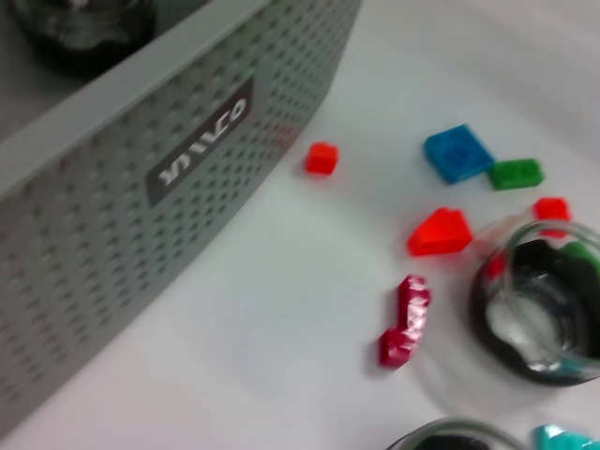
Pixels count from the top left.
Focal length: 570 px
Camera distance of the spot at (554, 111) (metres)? 0.406 m
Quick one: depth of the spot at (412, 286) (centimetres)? 29.0 cm
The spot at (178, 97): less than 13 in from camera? Yep
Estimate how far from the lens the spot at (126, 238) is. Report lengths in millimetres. 192 mm
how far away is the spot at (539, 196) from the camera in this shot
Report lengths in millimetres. 359 mm
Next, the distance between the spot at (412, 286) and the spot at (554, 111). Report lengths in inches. 8.0 in
